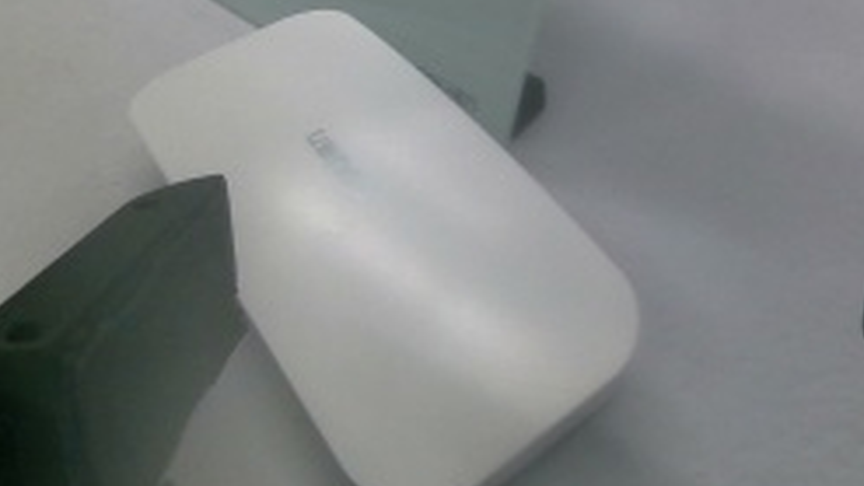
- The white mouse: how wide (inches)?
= 2.4
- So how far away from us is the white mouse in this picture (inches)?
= 5.7
